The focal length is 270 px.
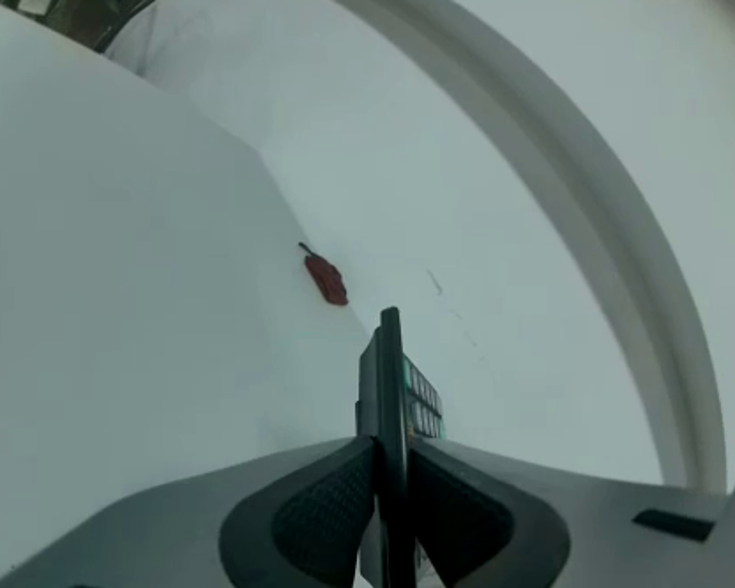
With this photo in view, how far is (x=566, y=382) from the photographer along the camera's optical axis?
0.552 metres

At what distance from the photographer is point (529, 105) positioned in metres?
0.545

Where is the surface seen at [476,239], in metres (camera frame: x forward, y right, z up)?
(0.629, 0.269, 0.139)

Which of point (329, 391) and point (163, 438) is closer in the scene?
point (163, 438)

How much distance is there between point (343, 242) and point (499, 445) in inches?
27.84

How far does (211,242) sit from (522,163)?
2.340ft

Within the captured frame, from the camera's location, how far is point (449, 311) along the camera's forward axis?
65.2 centimetres

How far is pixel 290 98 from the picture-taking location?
80.8 cm

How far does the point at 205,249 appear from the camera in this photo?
0.374m

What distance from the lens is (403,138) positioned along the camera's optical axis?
0.685 m

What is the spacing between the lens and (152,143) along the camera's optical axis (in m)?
0.369

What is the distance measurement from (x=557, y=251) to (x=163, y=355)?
0.766 metres

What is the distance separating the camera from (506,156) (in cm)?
59.8

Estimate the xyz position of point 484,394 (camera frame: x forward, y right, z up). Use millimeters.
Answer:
(620, 302, -258)

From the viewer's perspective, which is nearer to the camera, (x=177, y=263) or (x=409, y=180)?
(x=177, y=263)

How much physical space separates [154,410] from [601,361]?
85.0cm

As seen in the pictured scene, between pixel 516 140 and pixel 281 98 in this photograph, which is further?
pixel 281 98
